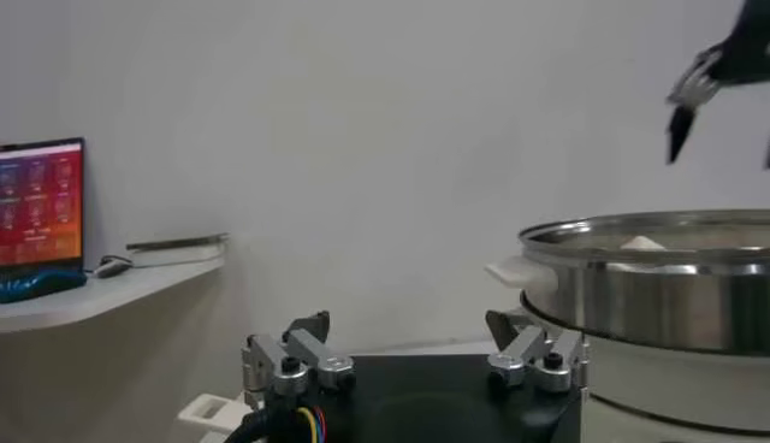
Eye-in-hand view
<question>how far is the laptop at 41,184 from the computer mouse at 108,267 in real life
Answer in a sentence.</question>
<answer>The real-world distance between the computer mouse at 108,267 and the laptop at 41,184 is approximately 248 millimetres.</answer>
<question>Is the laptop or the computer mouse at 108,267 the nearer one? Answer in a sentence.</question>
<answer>Comparing the laptop with the computer mouse at 108,267, the nearer to the camera is the computer mouse.</answer>
